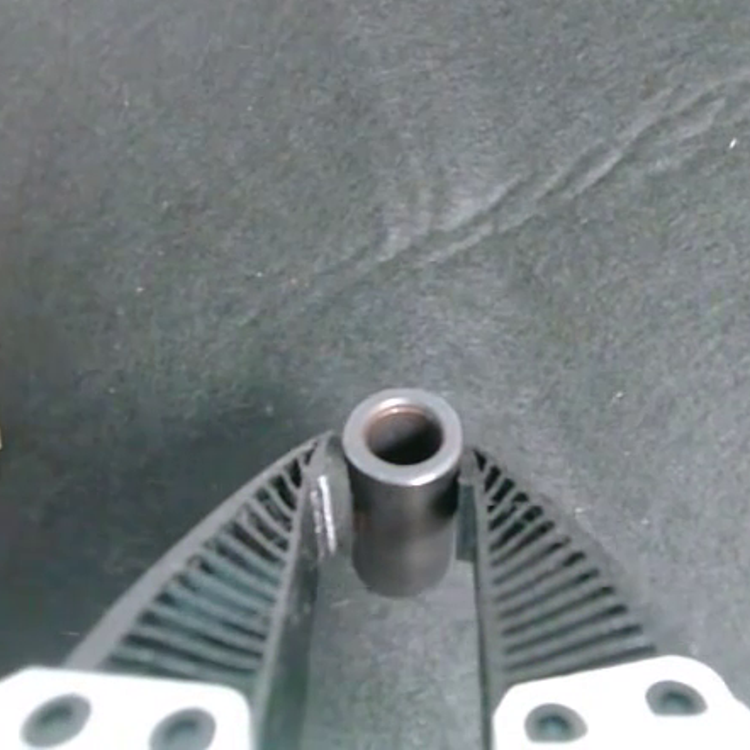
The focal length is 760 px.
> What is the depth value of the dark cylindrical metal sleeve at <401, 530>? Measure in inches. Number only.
5.0
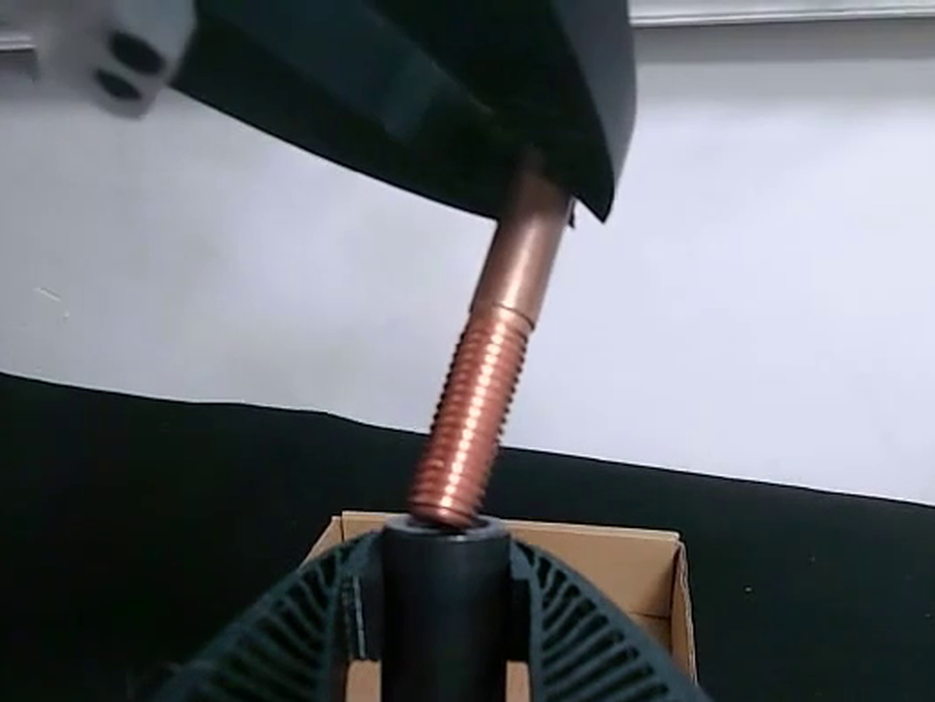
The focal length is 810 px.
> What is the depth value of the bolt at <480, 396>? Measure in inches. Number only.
5.0
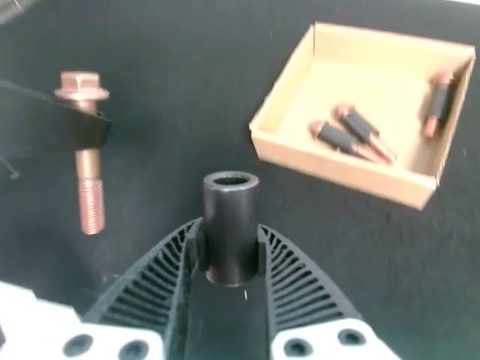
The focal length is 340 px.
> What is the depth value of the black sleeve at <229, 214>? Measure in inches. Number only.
4.5
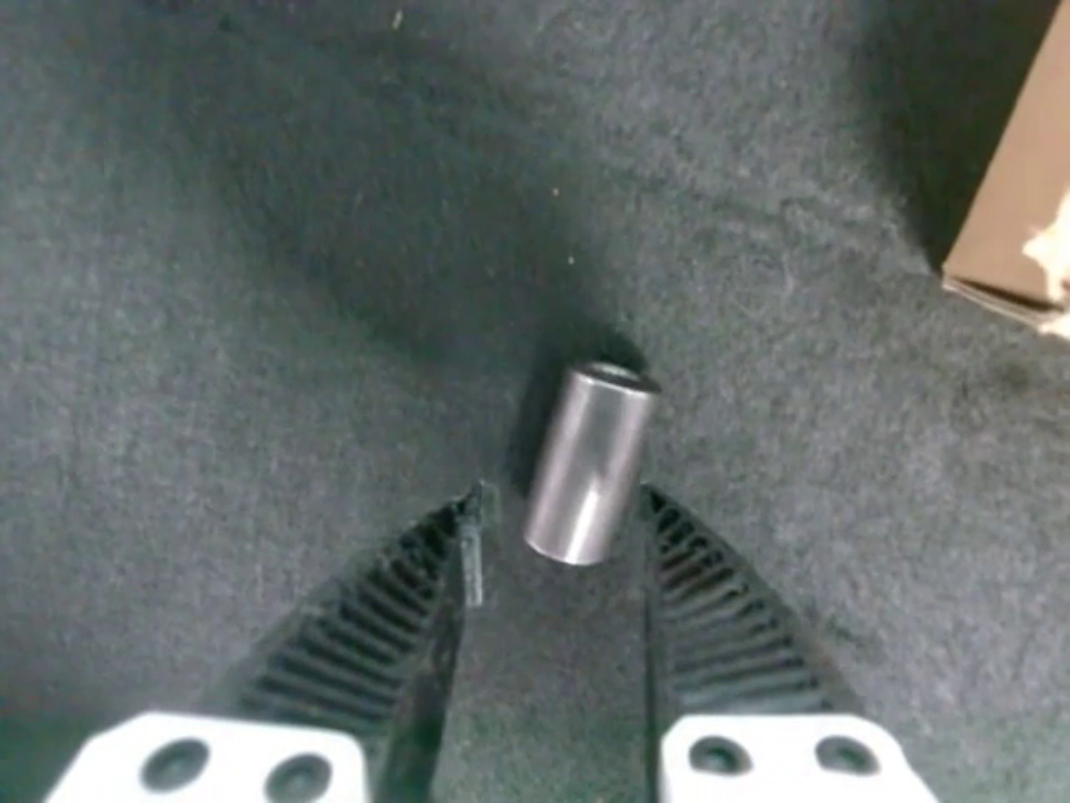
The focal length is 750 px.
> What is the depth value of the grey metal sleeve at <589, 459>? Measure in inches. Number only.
5.3
